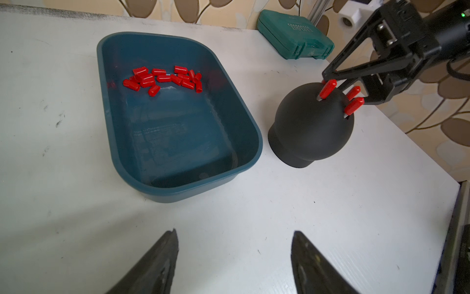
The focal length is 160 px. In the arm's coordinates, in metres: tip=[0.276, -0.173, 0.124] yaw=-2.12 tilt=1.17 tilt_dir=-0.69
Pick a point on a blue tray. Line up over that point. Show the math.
Blue tray: at (185, 138)
Where the gripper would land: (202, 261)
Gap right in the picture ≈ -0.047 m
Gap up in the picture ≈ 0.148 m
Picture right, in the arm's axes = (cos(yaw), sin(yaw)) = (cos(-2.12), sin(-2.12)) = (-0.522, -0.853)
Picture up, in the arm's axes = (-sin(yaw), cos(yaw)) = (0.853, -0.522)
Move = gap right × picture right + gap up × picture up = -0.047 × (-0.522, -0.853) + 0.148 × (0.853, -0.522) = (0.151, -0.037) m
Target = tip + move = (0.276, -0.173) + (0.151, -0.037) = (0.427, -0.210) m
Length of the move = √(0.151² + (-0.037)²) = 0.155 m
Lined up before moving (within 0.02 m)? 0.155 ≥ 0.02, so no
